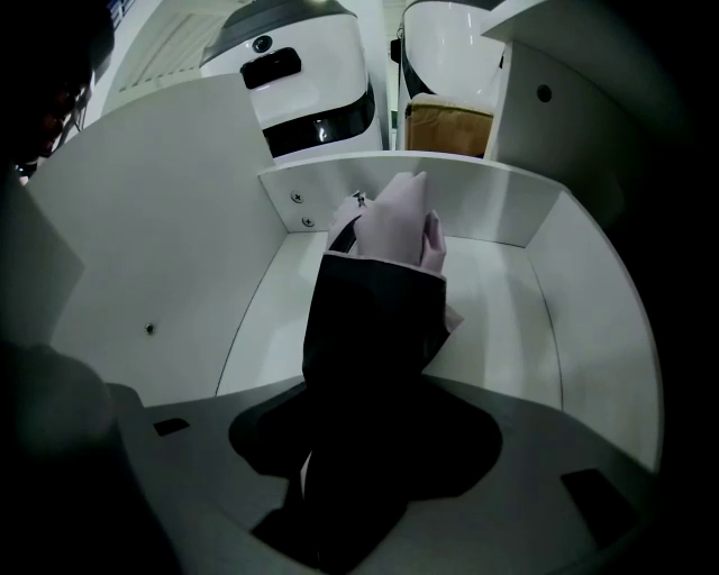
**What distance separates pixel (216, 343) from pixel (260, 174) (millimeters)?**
167

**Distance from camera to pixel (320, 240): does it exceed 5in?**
Yep

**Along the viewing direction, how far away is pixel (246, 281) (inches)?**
5.9

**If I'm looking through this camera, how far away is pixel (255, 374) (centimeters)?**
12.2

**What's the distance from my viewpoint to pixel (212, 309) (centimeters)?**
11.6

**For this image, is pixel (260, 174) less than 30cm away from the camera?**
Yep

